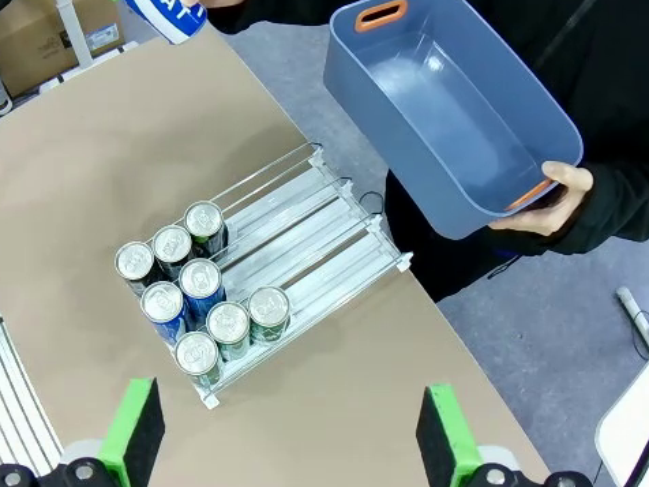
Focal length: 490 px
[request] Can you tell me whether the point at (19, 21) or the dispenser seen at (318, 197) is closer to the camera?
[reply] It's the dispenser seen at (318, 197).
[request] In this picture, how far from the camera is the point at (644, 429)? A rough figure will do.
[reply] Its depth is about 28 inches.
[request] What's the 3D distance the dispenser seen at (318, 197) to the point at (19, 21)? A rough figure will do.
[reply] ~64 inches
